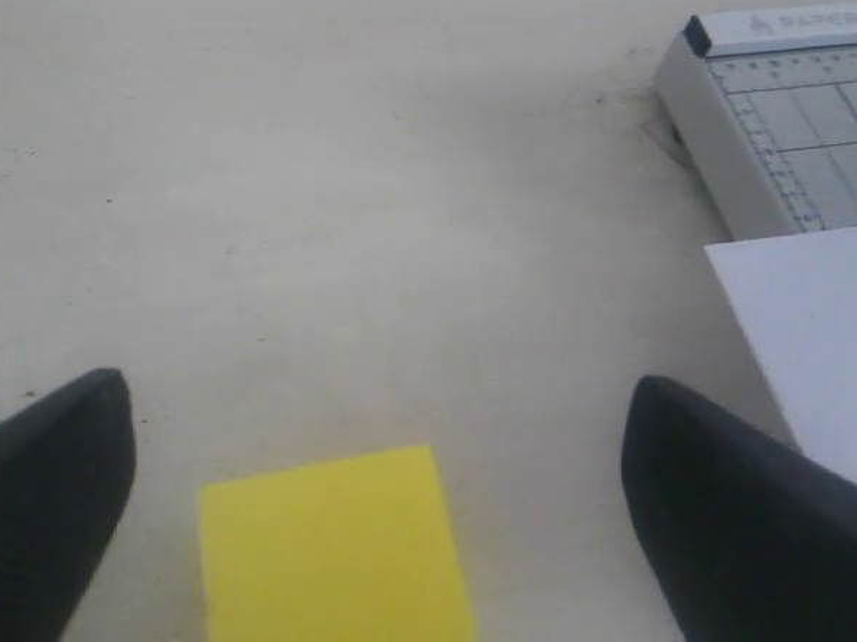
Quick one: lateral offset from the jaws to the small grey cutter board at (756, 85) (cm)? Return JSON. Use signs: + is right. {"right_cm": 15.7}
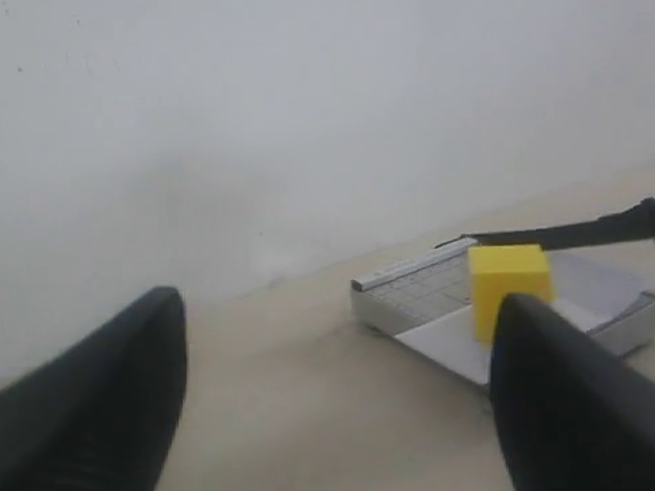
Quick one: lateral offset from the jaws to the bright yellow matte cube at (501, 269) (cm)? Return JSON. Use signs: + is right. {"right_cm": 13.2}
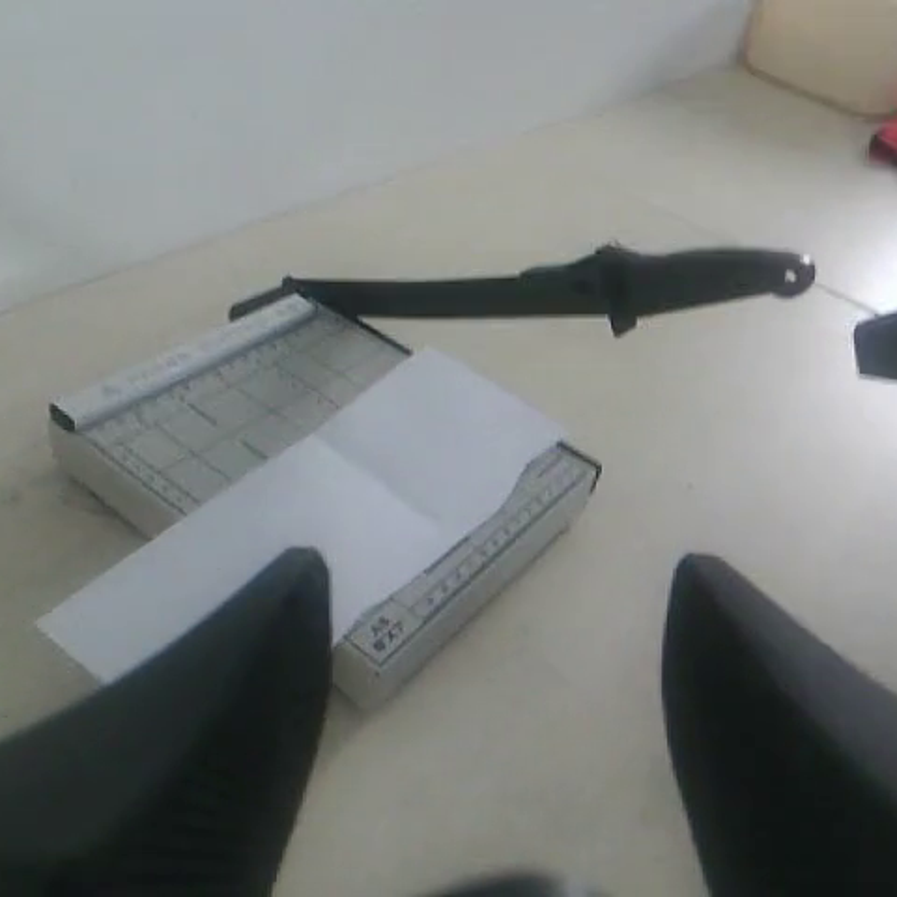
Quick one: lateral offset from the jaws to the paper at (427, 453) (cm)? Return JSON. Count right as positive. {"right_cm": -3.5}
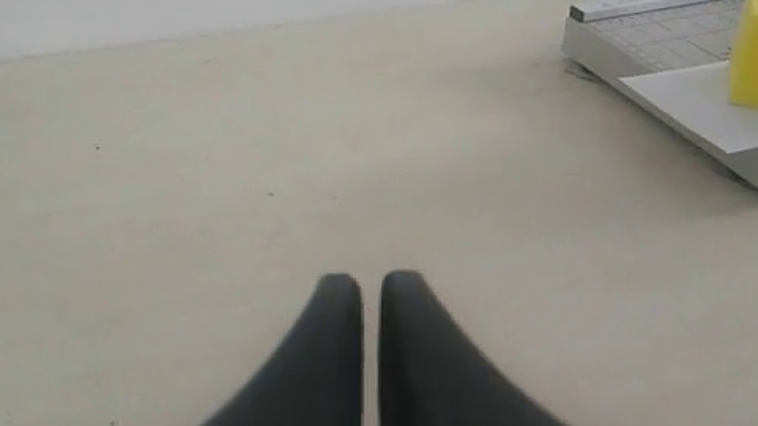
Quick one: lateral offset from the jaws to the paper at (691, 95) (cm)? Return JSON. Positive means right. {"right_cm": 21.9}
